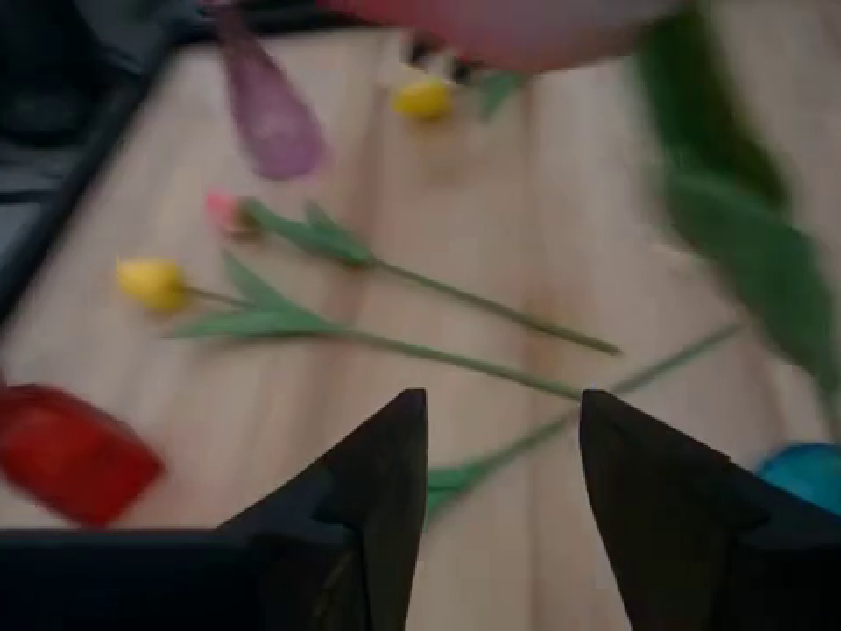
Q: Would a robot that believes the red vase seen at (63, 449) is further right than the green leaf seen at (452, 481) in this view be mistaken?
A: yes
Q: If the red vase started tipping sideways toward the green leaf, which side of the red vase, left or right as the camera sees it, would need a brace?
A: right
